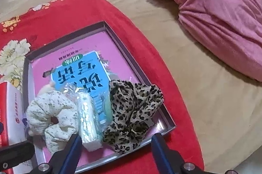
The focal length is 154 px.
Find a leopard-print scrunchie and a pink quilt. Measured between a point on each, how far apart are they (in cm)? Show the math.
Leopard-print scrunchie: at (132, 112), depth ≈ 19.7 cm
Pink quilt: at (232, 5), depth ≈ 22.3 cm
Offset across the image ≈ 32.6 cm
Depth offset = 22.3 − 19.7 = 2.6 cm
Total distance = √(offset across the image² + depth offset²) = √(32.6² + 2.6²) = 32.7 cm
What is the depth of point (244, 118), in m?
0.22
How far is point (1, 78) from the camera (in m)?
0.35
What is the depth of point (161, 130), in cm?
22.9
